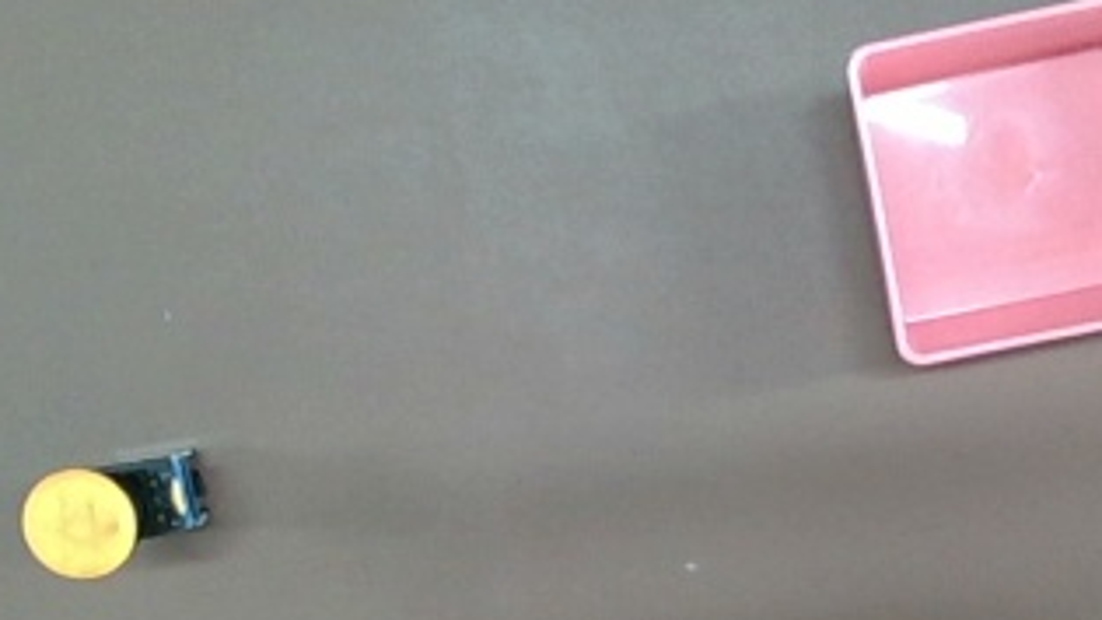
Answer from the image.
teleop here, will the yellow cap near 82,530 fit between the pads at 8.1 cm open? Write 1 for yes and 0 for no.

1

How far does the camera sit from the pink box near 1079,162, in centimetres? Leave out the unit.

52.7

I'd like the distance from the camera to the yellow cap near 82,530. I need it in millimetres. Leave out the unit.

468

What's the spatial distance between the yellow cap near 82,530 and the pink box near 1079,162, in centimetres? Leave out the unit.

39.3

